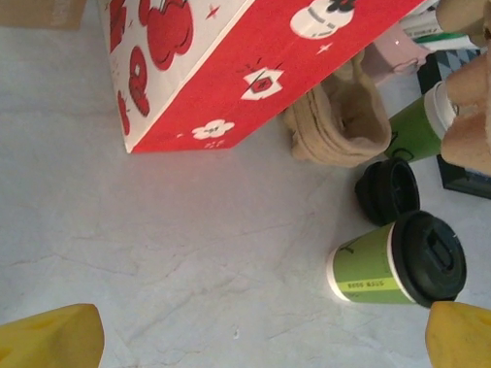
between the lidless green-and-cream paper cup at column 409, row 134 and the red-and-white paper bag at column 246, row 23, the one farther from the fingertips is the lidless green-and-cream paper cup.
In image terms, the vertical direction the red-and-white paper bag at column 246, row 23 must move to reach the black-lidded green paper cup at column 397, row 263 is down.
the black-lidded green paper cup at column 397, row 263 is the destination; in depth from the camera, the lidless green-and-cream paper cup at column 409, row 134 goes closer
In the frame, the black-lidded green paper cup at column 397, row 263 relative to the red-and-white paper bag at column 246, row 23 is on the right.
